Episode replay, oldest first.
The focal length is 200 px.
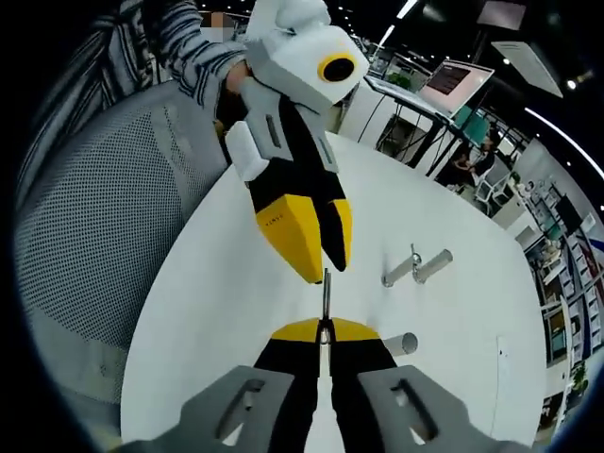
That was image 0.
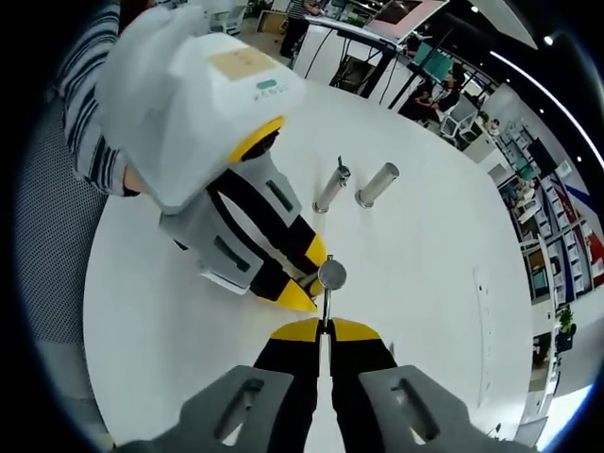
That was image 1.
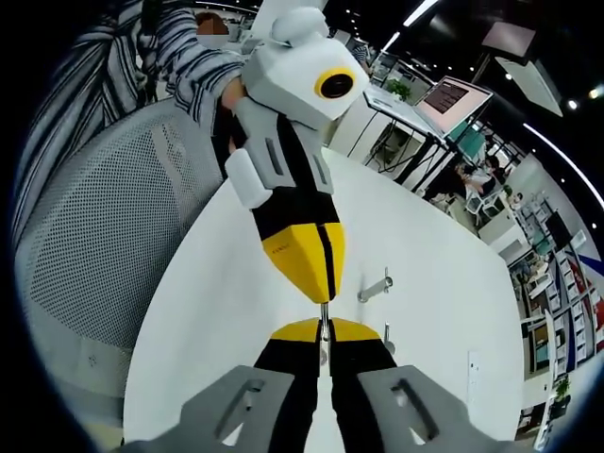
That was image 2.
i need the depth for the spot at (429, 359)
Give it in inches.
9.5 inches
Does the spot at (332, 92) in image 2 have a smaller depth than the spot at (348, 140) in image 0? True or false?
true
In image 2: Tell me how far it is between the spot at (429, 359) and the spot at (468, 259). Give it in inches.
14.9 inches
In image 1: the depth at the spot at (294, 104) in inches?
2.4 inches
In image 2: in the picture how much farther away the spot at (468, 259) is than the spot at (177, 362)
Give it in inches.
12.9 inches
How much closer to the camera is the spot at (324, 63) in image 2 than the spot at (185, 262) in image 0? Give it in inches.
3.9 inches
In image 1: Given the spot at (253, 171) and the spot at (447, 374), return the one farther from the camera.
the spot at (447, 374)
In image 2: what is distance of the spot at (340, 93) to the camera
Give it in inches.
4.3 inches
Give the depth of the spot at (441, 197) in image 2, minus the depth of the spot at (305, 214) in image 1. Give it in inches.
66.3 inches
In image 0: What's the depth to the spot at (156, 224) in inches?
7.2 inches
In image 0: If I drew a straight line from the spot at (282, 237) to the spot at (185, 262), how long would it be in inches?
5.9 inches
